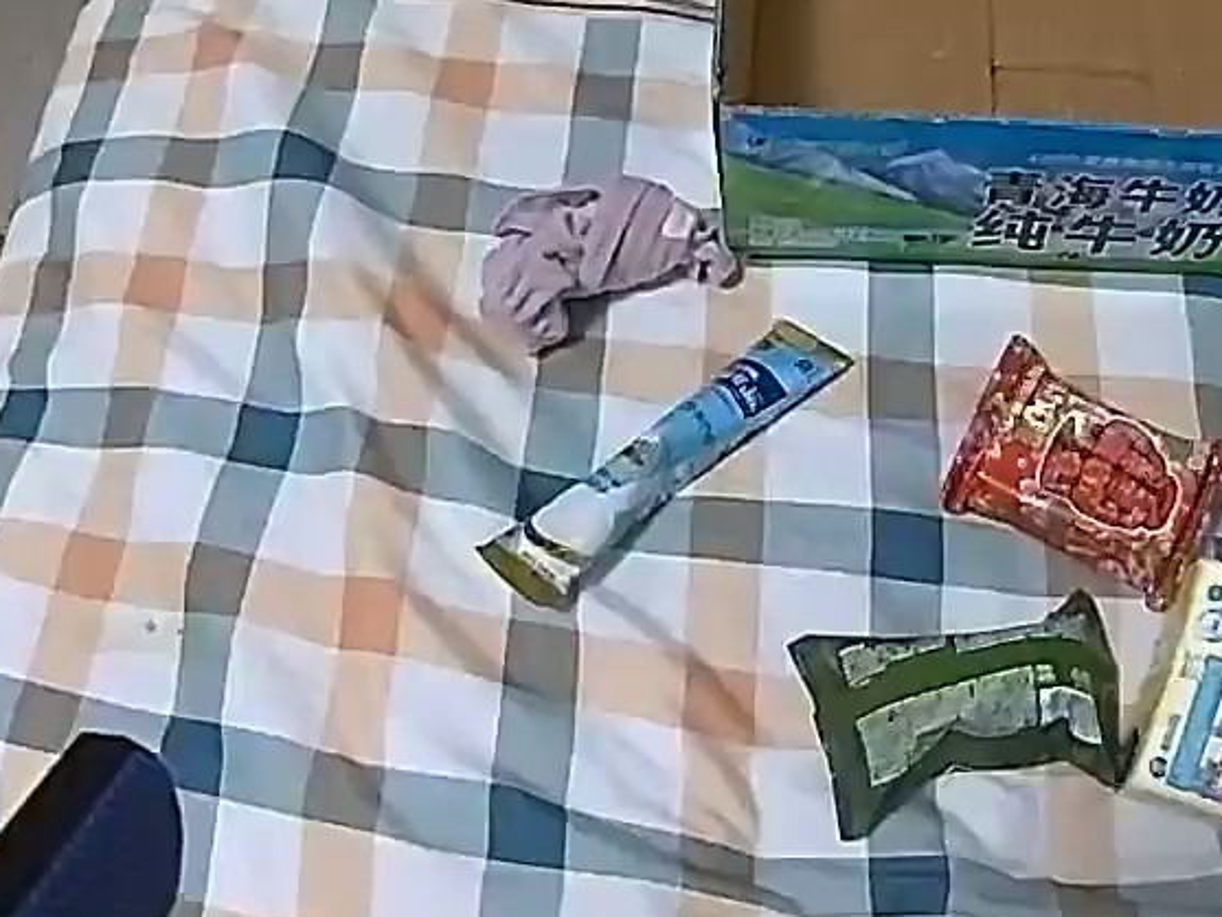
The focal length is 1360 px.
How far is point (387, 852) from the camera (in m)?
0.49
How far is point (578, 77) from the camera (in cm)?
68.3
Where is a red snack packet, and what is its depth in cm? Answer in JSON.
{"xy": [1091, 470], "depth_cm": 54.0}
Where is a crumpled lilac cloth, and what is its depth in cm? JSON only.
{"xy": [591, 255], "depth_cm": 60.6}
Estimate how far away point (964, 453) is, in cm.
55.0
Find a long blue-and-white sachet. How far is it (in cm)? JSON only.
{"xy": [674, 463], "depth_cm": 55.4}
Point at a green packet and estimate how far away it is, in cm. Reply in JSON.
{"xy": [966, 700], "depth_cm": 48.0}
